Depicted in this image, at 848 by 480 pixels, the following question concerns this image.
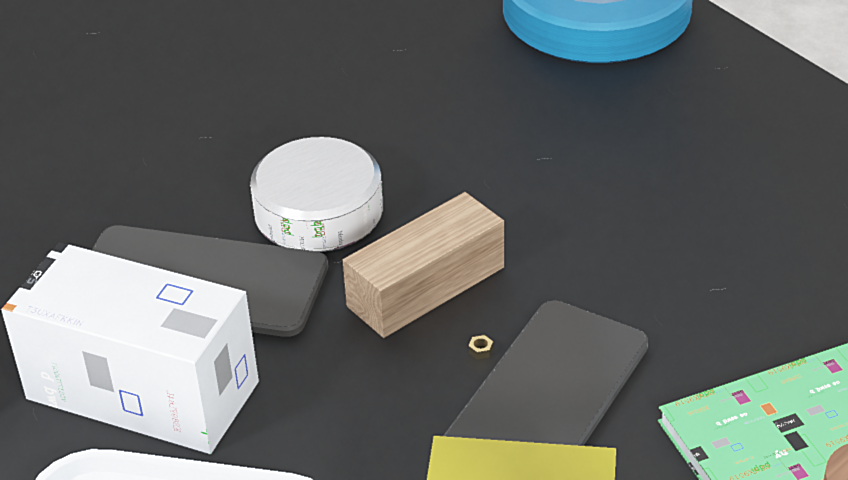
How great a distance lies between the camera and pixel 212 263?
1.052 m

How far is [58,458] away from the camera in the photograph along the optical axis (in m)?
0.943

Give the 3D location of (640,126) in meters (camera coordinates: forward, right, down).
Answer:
(1.158, 0.152, -0.080)

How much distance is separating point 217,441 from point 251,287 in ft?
0.405

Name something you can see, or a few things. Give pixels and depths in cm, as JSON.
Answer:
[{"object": "phone", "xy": [553, 379], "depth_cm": 96.5}, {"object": "box", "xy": [133, 346], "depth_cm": 90.4}]

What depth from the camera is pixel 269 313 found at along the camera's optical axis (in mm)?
1015

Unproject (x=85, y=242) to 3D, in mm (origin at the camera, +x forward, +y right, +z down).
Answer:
(1084, -222, 2)

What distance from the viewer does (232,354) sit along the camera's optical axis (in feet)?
3.073

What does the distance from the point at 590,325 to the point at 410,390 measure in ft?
0.385

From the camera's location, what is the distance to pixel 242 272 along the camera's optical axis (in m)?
1.044

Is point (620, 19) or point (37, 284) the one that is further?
point (620, 19)

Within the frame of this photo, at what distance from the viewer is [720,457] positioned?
2.988 ft

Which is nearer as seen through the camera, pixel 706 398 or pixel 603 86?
pixel 706 398

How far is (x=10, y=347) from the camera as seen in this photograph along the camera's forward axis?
101.2 centimetres

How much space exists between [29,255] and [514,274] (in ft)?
1.037

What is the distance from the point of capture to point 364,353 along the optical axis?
998 millimetres

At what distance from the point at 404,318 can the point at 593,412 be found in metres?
0.137

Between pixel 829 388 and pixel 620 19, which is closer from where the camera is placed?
pixel 829 388
